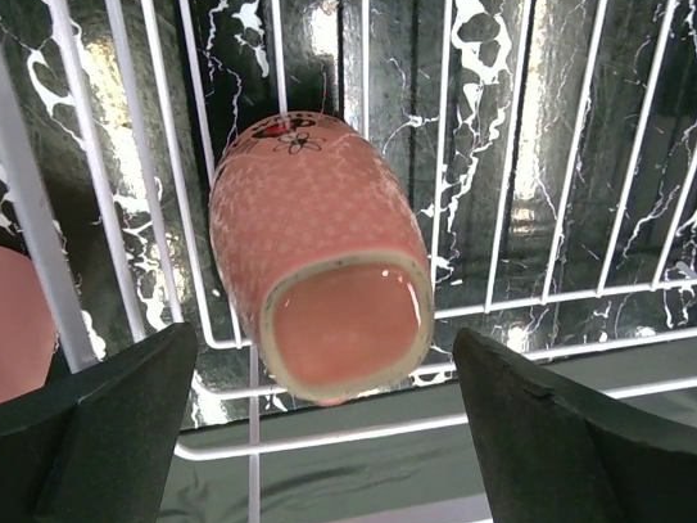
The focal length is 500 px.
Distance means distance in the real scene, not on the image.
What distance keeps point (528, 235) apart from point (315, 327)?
172 millimetres

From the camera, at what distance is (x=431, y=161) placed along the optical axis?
22.9 cm

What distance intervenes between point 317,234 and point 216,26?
11.7 cm

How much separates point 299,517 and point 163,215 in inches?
8.32

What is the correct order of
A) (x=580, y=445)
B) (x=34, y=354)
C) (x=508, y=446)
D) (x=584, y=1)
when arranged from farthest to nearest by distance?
(x=584, y=1) → (x=34, y=354) → (x=508, y=446) → (x=580, y=445)

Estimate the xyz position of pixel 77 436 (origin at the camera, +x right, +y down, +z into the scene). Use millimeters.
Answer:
(-45, 29, 79)

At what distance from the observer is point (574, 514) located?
3.10 inches

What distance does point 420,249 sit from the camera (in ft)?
0.406

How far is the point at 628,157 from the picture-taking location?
247 millimetres

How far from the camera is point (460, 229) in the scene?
24.6 cm

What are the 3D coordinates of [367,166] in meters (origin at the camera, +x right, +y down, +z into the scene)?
(0.005, -0.028, 0.147)

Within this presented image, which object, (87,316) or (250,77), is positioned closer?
(250,77)

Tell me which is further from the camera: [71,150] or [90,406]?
[71,150]

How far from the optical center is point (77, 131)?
7.68 inches

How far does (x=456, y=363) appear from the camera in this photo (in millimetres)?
153

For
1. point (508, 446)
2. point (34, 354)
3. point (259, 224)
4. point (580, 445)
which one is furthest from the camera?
point (34, 354)

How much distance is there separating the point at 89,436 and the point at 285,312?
48 millimetres

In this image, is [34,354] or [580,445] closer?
[580,445]

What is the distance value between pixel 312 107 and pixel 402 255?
115 millimetres

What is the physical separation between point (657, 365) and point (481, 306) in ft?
0.442

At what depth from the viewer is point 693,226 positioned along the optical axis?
272 millimetres

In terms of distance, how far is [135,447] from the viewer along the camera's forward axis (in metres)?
0.104

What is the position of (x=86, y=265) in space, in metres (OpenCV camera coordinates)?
(-0.117, 0.002, 0.219)
